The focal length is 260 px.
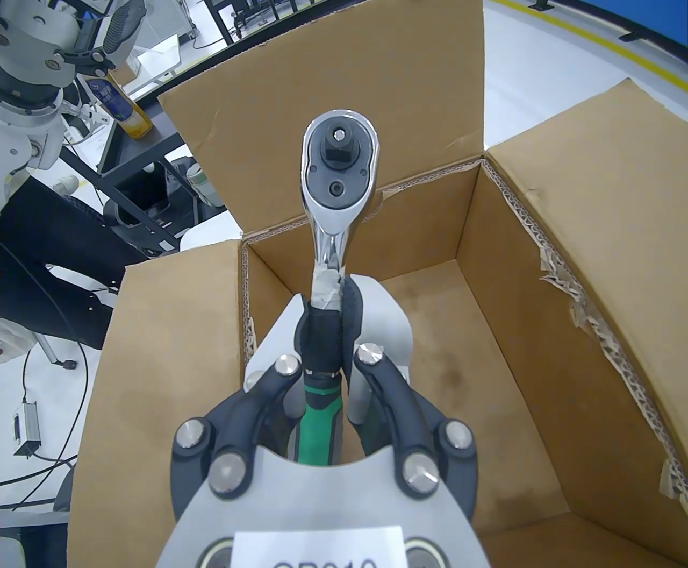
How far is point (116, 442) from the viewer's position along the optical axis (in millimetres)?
171

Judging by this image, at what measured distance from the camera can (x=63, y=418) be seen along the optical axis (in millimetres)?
1055

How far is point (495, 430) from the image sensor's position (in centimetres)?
25.6

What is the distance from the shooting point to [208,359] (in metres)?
0.193

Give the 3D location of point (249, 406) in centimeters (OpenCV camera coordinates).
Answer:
(-2.5, 3.4, 7.0)

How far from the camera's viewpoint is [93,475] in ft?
0.532

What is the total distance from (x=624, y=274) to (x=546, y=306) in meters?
0.053

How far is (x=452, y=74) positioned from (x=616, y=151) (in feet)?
0.427

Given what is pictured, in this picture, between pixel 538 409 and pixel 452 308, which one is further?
pixel 452 308

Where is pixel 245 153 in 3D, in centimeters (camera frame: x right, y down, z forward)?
(-7.5, -10.2, 20.2)

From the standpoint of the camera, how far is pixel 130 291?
0.781 feet

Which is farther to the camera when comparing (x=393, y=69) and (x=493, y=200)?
(x=493, y=200)

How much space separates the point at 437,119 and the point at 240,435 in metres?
0.236

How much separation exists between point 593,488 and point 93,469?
0.367 m

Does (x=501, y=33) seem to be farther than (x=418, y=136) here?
Yes

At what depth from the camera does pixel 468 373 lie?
28.5 cm

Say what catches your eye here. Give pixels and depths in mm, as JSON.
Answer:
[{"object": "wrench", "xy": [339, 161], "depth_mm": 104}]

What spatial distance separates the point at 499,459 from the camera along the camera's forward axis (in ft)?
0.804
